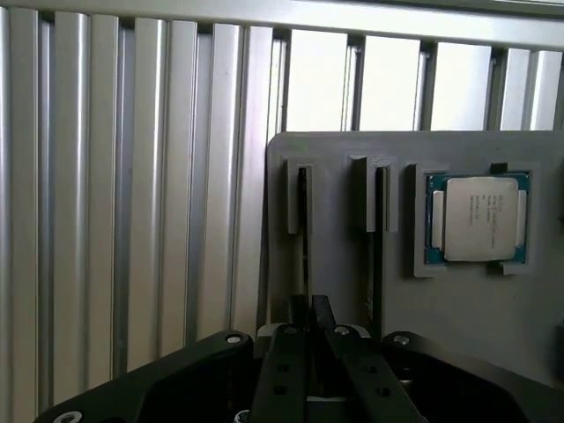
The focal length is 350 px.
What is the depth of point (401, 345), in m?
0.102
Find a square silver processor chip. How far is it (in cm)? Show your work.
Location: (480, 203)
Edges: (480, 261), (482, 177)
Size in the image = √((482 − 480)² + (261 − 177)²) = 84 px
Actual size ≈ 4.2 cm
Distance from the camera = focal length × actual size ÷ size in the image = 350 × 4.2 ÷ 84 = 17.5 cm
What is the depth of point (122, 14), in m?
0.178
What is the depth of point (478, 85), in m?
0.189
